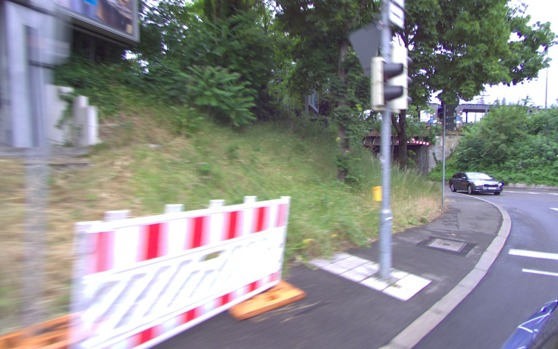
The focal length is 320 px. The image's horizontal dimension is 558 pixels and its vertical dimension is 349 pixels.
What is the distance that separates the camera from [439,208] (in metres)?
11.3

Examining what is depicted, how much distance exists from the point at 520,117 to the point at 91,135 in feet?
117

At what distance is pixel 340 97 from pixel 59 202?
7.07 m

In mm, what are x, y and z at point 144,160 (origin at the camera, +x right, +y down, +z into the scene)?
(-2578, -264, 6116)

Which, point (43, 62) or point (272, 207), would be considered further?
point (272, 207)

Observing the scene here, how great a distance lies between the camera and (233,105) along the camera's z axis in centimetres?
878

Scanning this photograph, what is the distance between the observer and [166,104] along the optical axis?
8.55 m

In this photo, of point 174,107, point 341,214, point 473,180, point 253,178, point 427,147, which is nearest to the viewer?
point 341,214

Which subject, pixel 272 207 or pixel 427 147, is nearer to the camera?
pixel 272 207

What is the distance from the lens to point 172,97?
8792mm

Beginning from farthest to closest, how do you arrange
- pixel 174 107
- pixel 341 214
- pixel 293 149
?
pixel 293 149, pixel 174 107, pixel 341 214

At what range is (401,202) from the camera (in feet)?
29.9

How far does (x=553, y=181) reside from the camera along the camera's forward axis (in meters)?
26.1

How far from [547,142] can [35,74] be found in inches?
1374

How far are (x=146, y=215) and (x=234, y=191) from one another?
2.29 m

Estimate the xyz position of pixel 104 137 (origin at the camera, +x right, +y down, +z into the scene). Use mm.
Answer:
(-3712, -755, 6777)

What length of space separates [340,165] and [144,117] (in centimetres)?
529

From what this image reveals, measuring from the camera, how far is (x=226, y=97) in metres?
8.76

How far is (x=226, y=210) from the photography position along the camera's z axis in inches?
215

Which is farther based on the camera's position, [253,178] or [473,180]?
[473,180]

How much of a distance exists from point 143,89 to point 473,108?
4491 cm

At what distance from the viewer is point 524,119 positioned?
30.5 metres

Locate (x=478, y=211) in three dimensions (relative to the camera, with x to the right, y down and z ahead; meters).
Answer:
(6.77, 1.19, 11.28)
